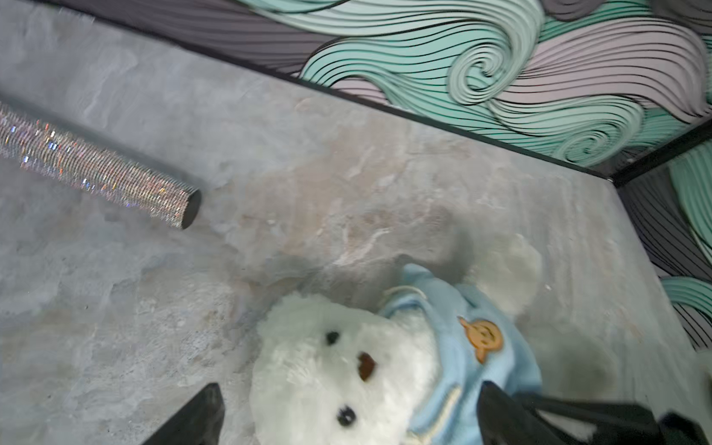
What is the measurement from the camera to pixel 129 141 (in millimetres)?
292

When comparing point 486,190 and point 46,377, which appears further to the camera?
point 486,190

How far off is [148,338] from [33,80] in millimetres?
272

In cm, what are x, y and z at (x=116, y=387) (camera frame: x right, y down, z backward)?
(-17.9, 11.5, -20.9)

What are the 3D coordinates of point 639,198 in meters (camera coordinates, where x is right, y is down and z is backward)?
(0.646, -0.051, -0.668)

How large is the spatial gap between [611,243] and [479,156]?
12.23 inches

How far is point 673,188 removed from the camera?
619 mm

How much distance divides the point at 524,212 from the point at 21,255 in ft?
2.01

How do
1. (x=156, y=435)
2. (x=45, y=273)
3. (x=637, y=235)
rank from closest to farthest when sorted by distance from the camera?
(x=156, y=435), (x=45, y=273), (x=637, y=235)

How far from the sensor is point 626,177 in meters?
0.68

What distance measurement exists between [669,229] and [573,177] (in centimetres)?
23.0

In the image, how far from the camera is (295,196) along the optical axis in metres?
0.34

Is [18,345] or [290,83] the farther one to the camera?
[290,83]

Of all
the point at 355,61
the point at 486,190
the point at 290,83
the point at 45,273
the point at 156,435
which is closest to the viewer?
the point at 156,435

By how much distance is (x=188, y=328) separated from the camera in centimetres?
24.2

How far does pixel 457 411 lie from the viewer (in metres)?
0.21

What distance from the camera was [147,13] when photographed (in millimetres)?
368

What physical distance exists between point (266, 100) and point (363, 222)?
201 mm

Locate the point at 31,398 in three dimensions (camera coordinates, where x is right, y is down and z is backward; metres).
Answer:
(-0.224, 0.113, -0.190)

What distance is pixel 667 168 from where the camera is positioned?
63.4 cm

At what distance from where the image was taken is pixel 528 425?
0.233ft

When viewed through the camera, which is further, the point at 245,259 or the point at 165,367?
the point at 245,259

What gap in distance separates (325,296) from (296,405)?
0.413 feet
